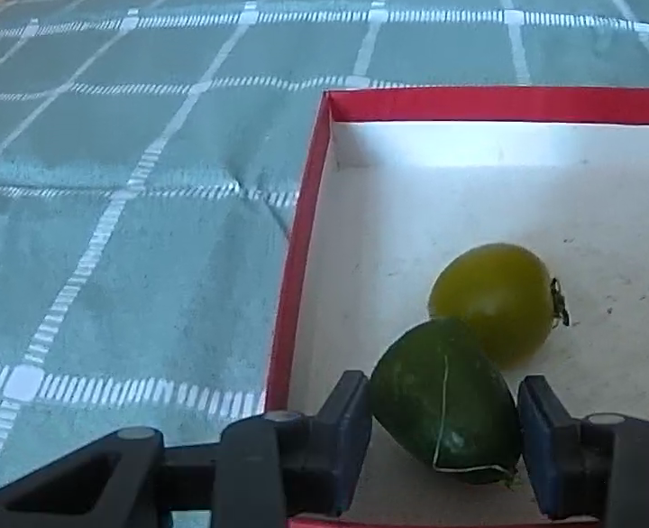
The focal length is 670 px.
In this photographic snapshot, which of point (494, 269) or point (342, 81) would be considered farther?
point (342, 81)

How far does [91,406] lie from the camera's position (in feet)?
0.639

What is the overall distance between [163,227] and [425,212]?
102 mm

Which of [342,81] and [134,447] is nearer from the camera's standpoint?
[134,447]

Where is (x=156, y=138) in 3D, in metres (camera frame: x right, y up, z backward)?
(-0.083, 0.059, -0.317)

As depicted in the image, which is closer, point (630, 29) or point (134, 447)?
point (134, 447)

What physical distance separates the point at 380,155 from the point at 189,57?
17.9 cm

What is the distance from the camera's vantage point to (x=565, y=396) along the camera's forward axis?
18.0 centimetres

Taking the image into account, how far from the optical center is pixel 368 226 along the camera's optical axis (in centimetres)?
24.7

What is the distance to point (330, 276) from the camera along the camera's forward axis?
223 millimetres

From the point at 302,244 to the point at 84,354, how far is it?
0.270ft

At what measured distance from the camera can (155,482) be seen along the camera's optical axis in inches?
3.62

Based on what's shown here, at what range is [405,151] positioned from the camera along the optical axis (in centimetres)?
27.3

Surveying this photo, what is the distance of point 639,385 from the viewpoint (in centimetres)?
17.8

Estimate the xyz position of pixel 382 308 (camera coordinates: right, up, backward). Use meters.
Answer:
(0.018, -0.014, -0.214)

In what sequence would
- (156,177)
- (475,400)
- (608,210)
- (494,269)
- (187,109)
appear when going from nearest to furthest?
(475,400)
(494,269)
(608,210)
(156,177)
(187,109)

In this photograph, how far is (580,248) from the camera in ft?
0.743

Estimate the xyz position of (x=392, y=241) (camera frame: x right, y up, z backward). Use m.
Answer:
(0.024, 0.008, -0.240)

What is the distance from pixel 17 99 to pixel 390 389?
32.6 centimetres

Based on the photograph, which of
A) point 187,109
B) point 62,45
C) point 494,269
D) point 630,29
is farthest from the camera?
point 62,45

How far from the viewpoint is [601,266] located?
0.219 metres

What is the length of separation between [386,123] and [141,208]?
4.20 inches

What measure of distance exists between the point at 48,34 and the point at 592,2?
40.6 cm
